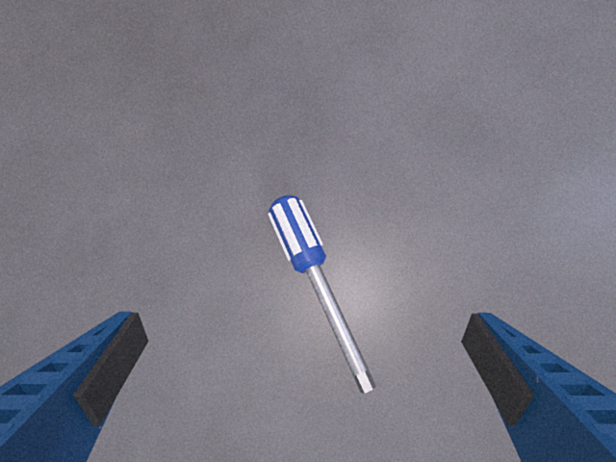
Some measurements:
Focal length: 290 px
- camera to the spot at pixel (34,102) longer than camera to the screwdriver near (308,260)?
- yes
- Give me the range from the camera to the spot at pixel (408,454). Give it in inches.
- 6.3 inches
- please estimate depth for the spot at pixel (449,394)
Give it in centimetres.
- 16.3 centimetres
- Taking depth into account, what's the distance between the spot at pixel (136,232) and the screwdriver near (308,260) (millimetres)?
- 133 millimetres
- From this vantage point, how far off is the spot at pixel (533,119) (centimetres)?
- 19.1 centimetres
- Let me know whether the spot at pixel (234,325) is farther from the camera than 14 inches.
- no
